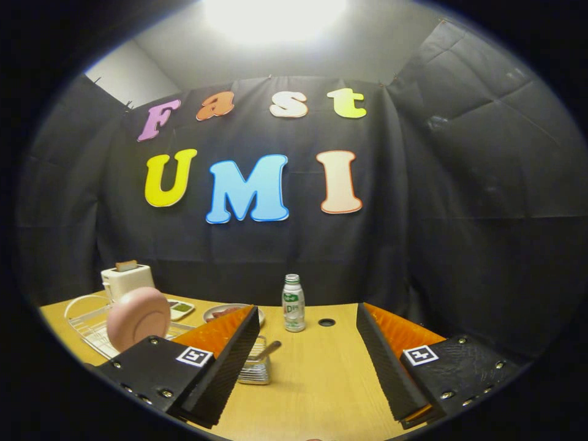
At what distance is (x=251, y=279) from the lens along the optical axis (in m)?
0.742

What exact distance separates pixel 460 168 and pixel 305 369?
802 millimetres

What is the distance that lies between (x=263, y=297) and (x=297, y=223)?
36.4cm

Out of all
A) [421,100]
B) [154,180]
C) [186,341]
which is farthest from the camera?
[154,180]

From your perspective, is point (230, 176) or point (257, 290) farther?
point (230, 176)

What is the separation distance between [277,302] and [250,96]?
116.0cm

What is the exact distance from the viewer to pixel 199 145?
2.740 ft

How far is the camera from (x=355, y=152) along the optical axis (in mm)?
792

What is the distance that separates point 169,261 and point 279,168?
66.7 cm

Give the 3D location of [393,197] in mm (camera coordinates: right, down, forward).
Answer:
(409, -113, 755)

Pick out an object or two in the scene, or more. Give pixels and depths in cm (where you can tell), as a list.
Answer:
- wooden table (317, 380)
- shallow dish (222, 312)
- small wire basket (256, 368)
- small white bottle (293, 303): 47.7 cm
- small tray (181, 308): 57.0 cm
- pink plate (139, 318)

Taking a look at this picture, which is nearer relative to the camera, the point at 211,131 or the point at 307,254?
the point at 307,254

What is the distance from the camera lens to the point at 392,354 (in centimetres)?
6.5

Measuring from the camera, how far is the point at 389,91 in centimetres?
80.5

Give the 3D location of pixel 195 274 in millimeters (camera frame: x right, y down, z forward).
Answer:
(-420, 252, 748)

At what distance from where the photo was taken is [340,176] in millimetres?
779

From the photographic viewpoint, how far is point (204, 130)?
0.848 m

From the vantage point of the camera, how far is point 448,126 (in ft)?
1.647
